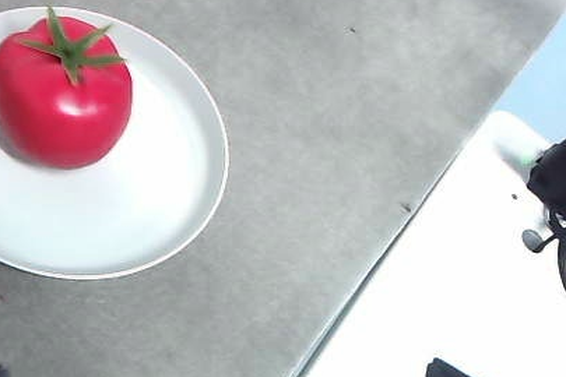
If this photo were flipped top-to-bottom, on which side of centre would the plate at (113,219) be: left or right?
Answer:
Left
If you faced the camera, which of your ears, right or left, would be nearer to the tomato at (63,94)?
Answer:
Right
